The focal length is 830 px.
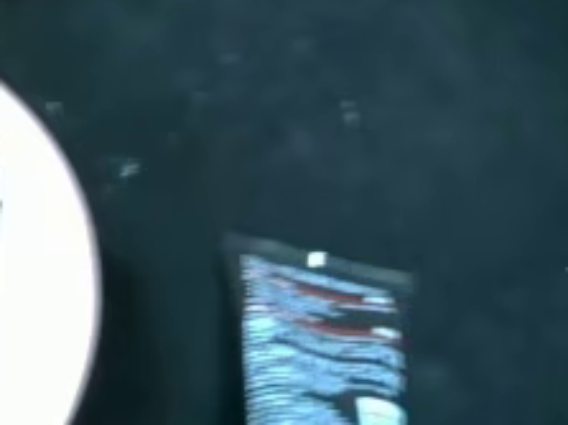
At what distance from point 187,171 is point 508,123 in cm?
15.6

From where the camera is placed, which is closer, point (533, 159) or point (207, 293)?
point (207, 293)

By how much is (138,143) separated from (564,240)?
0.614ft

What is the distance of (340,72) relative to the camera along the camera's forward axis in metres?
0.349

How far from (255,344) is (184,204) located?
59 millimetres

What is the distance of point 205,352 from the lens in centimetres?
28.2

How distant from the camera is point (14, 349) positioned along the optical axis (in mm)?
235

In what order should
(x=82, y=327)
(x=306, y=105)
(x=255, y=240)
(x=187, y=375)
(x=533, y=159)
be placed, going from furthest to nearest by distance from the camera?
(x=533, y=159) → (x=306, y=105) → (x=255, y=240) → (x=187, y=375) → (x=82, y=327)

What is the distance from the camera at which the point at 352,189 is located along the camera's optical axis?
0.329 m

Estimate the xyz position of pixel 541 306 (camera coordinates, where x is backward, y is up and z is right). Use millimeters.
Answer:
(-343, -38, 104)

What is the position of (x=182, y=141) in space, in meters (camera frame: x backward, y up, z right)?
(-0.308, 0.027, -0.039)

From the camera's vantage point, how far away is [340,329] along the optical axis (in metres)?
0.292

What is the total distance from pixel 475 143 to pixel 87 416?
20.1cm

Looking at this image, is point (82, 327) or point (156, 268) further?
point (156, 268)

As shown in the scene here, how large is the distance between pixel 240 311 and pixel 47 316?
0.078 metres

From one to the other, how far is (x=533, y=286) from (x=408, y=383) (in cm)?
7.6

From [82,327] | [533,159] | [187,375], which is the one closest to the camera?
[82,327]

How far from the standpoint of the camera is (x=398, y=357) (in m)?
0.297

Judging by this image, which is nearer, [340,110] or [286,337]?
[286,337]

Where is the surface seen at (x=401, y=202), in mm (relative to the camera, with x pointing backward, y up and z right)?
(-336, 4, 47)

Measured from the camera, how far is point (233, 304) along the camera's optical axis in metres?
0.291

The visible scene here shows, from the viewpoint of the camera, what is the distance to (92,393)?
0.861ft

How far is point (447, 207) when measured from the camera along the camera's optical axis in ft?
1.127
